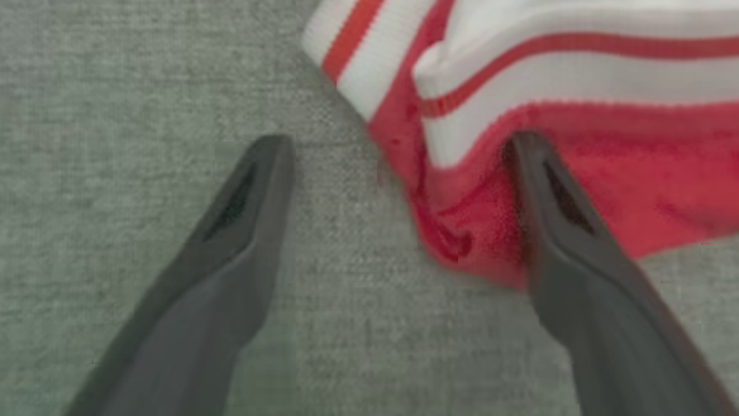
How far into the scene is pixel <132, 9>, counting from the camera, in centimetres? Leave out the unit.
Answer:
9.1
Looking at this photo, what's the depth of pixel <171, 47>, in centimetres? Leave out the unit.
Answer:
9.1
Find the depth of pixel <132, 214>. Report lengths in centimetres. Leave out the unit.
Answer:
9.1
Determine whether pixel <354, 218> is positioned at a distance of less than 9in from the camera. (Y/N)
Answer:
Y
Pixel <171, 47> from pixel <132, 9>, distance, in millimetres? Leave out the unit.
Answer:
9
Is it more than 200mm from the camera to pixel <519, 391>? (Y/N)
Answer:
N
